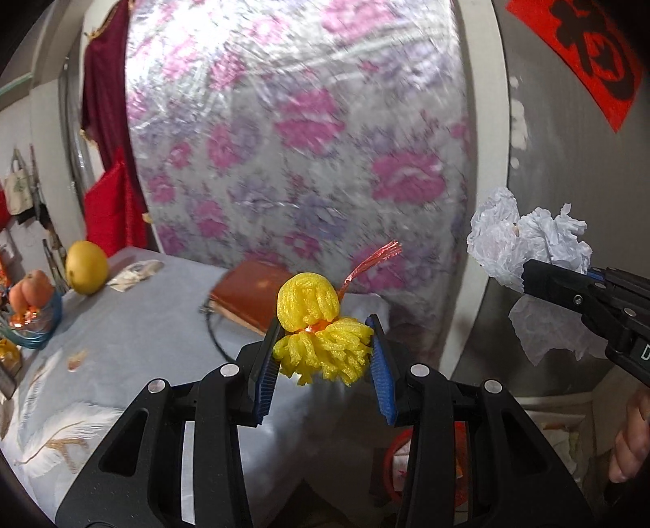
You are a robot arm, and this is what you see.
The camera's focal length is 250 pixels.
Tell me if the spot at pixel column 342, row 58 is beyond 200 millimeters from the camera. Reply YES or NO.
YES
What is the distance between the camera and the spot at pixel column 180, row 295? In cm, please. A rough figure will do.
37 centimeters
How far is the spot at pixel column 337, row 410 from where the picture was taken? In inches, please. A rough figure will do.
9 inches
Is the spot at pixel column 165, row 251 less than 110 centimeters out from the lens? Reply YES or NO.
YES
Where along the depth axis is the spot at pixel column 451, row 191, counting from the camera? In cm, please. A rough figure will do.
31 centimeters
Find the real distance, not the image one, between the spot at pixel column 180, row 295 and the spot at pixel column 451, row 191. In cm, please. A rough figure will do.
45 centimeters
